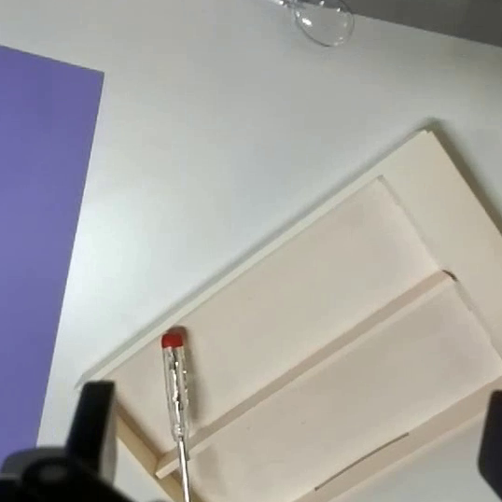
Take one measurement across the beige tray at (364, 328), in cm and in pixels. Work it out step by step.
Physical size ≈ 18.3 cm
Opposite edges: (254, 253), (394, 464)
Size in pixels = sqrt((394 - 254)^2 + (464 - 253)^2) = 253 px
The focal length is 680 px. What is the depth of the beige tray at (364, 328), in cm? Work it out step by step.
Depth = focal length * physical size / size in pixels = 680 * 18.3 / 253 = 49.2 cm
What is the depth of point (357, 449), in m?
0.502
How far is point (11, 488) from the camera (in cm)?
11.5
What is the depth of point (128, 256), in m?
0.474
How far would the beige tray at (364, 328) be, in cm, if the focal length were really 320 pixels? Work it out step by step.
Depth = focal length * physical size / size in pixels = 320 * 18.3 / 253 = 23.1 cm
